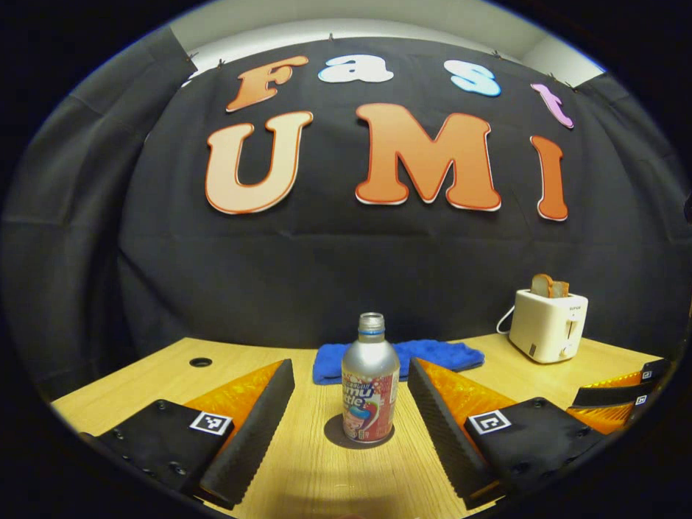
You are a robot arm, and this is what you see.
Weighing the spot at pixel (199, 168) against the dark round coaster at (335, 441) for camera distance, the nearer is the dark round coaster at (335, 441).
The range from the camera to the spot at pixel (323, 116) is 48.1 centimetres.
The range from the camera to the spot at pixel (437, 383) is 10.3 centimetres.
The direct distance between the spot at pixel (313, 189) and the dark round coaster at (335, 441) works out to 50.3 centimetres.
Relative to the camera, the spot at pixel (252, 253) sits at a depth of 49.5 centimetres.
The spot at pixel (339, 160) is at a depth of 47.4 centimetres.
